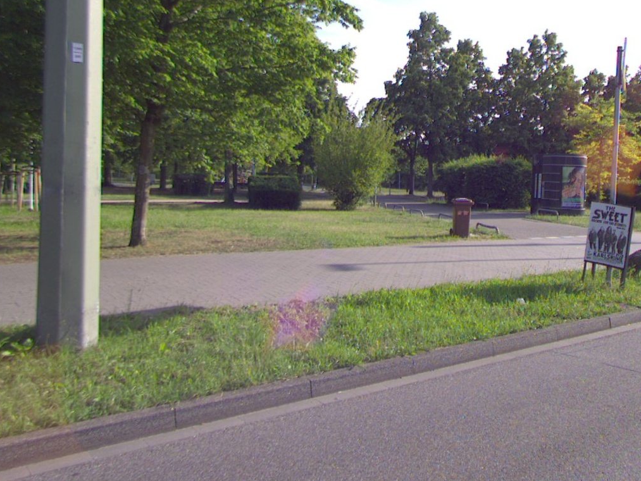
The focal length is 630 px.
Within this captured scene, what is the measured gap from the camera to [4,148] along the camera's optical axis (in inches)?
1490

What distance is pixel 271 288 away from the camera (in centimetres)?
783

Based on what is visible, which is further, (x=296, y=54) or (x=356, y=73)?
(x=356, y=73)

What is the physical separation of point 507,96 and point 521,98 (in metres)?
6.82

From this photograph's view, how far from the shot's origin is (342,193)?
96.2 feet

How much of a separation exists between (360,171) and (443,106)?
22.6 meters

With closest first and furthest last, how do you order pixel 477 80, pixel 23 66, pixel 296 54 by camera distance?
pixel 296 54 → pixel 23 66 → pixel 477 80

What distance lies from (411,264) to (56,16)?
6.39 meters

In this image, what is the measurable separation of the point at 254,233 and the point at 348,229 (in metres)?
2.62

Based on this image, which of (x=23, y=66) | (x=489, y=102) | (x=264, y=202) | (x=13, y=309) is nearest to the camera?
(x=13, y=309)

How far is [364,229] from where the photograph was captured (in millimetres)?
15963

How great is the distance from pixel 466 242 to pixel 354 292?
6530 millimetres

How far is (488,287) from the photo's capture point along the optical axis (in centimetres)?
807

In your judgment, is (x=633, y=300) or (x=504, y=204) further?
(x=504, y=204)

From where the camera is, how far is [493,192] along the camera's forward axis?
3115 centimetres

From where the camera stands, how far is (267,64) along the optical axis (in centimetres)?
1179

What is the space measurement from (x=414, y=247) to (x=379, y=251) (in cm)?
106

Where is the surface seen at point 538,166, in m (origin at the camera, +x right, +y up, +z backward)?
(9.93, 3.24, -27.52)

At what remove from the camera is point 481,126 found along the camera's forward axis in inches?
1885

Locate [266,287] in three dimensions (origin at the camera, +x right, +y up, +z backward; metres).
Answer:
(-0.64, -0.54, -7.95)

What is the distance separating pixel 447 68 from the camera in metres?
47.0

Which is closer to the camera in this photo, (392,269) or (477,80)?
(392,269)

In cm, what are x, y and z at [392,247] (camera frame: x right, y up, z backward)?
(141, -13, -1214)
